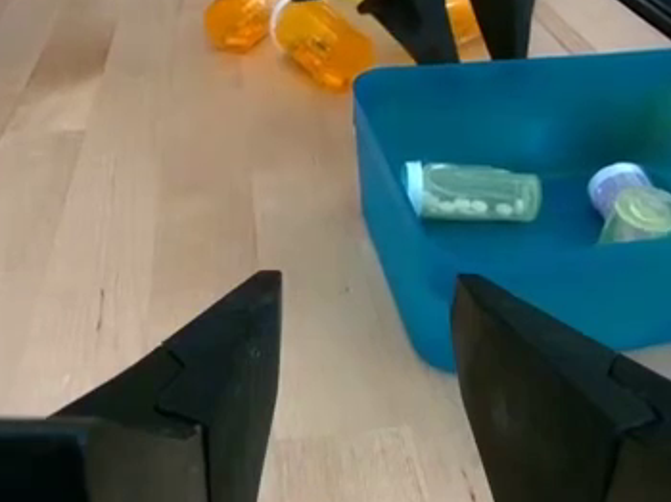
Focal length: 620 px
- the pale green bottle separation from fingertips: 0.20 m
